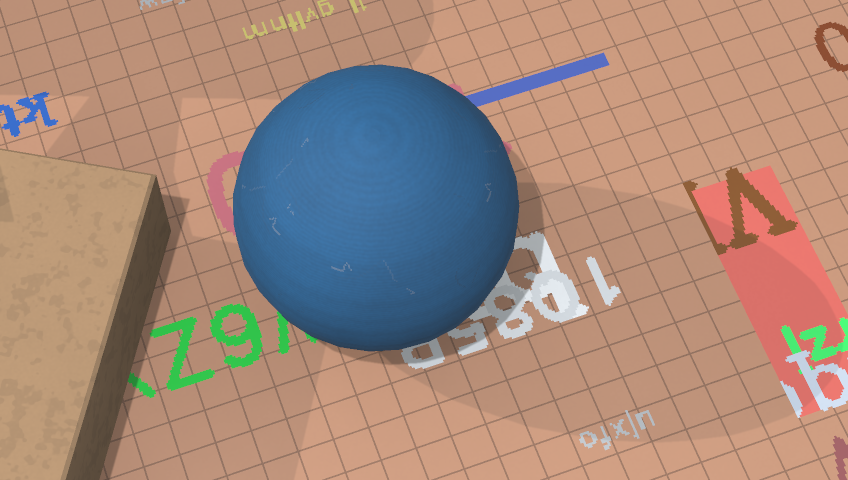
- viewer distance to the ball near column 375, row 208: 36.4 cm
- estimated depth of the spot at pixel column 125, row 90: 44.4 cm
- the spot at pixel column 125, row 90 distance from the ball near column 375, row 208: 10.5 cm
